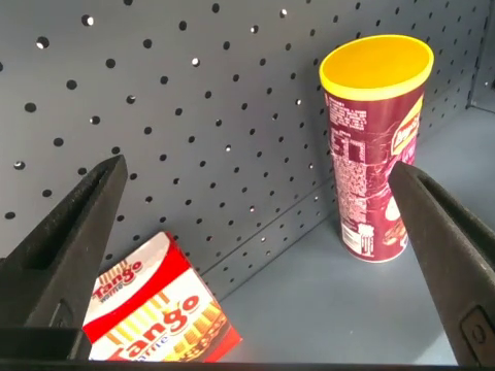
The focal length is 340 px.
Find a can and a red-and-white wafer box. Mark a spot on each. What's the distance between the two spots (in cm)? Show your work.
Can: at (365, 137), depth ≈ 27.9 cm
Red-and-white wafer box: at (156, 319), depth ≈ 26.6 cm
Gap across the image ≈ 22.6 cm
Depth gap = 27.9 - 26.6 = 1.3 cm
Straight-line distance = sqrt(gap across the image^2 + depth gap^2) = sqrt(22.6^2 + 1.3^2) = 22.6 cm
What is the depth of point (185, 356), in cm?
30.1
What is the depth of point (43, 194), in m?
0.23
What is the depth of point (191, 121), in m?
0.26
